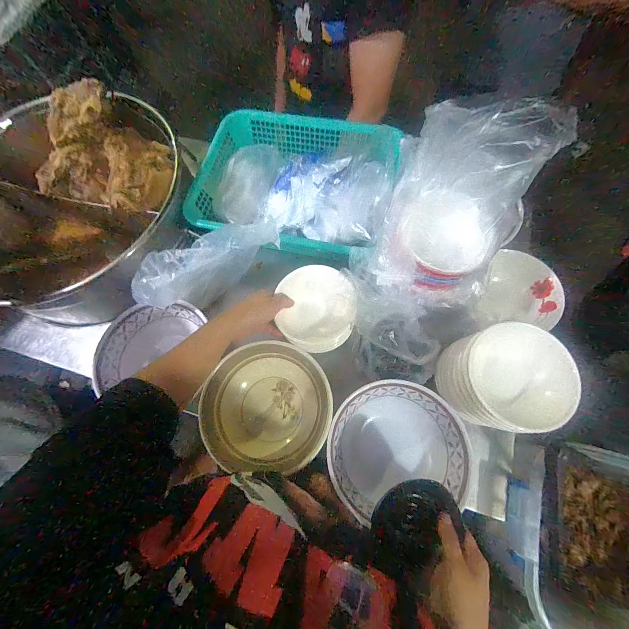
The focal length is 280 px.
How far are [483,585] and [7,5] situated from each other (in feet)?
8.730

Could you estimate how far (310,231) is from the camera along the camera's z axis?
54.5 cm

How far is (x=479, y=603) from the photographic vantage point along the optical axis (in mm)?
295

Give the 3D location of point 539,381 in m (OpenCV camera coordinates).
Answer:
(0.281, 0.084, 0.354)

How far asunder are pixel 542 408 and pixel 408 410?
0.568 feet

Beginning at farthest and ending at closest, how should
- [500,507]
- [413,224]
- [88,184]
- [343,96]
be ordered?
[343,96]
[88,184]
[500,507]
[413,224]

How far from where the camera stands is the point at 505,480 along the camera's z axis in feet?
1.429

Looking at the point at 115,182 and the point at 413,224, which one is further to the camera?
the point at 115,182

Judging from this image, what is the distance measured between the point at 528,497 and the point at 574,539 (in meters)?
0.245

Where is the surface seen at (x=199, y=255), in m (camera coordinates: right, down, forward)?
(-0.180, -0.093, 0.443)

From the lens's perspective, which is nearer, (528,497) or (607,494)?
(528,497)

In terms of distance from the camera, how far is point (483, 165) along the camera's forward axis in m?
0.317

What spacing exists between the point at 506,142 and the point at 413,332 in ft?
0.801

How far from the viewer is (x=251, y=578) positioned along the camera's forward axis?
0.619ft

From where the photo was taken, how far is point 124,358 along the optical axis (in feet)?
1.605

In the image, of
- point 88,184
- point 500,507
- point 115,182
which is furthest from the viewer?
point 88,184

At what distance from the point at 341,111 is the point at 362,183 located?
1.459 ft

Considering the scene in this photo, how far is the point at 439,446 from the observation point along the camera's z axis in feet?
1.401

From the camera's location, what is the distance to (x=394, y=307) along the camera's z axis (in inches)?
16.55

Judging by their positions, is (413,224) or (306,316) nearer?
(413,224)

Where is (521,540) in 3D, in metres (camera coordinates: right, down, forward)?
(0.273, 0.298, 0.373)

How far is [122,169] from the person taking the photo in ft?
1.582

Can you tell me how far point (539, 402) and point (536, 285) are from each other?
0.697ft
